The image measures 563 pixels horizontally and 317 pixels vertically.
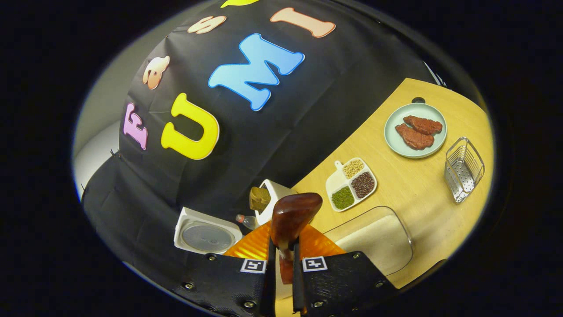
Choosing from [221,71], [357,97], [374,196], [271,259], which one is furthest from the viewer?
[357,97]

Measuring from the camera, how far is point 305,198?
0.082 m

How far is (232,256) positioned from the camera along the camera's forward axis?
0.213ft

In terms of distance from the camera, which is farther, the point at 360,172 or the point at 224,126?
the point at 224,126

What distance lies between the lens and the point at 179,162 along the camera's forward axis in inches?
24.50

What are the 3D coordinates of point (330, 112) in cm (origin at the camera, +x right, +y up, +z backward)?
(20.3, 23.5, -53.9)

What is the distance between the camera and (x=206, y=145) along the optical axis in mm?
583

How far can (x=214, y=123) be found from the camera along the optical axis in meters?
0.539

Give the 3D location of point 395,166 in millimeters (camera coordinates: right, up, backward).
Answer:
(312, -16, -299)

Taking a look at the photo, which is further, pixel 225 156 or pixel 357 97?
pixel 225 156

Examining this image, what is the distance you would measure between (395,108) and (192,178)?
40.72 inches

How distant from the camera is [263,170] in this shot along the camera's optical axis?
0.685 metres

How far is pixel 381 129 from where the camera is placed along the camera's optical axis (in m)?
0.396

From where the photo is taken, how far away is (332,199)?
423 millimetres

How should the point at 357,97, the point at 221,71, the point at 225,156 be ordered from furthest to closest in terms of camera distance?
1. the point at 225,156
2. the point at 357,97
3. the point at 221,71

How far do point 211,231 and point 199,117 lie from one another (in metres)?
0.513

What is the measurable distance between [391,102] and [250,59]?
60.1 centimetres

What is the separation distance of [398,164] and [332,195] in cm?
24.0

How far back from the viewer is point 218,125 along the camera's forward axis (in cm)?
55.3

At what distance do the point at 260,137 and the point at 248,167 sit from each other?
0.603 feet

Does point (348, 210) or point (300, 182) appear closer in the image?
point (348, 210)

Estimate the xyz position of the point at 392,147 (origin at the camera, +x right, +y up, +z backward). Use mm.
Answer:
(319, 45, -317)

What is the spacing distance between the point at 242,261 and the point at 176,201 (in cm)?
97.5
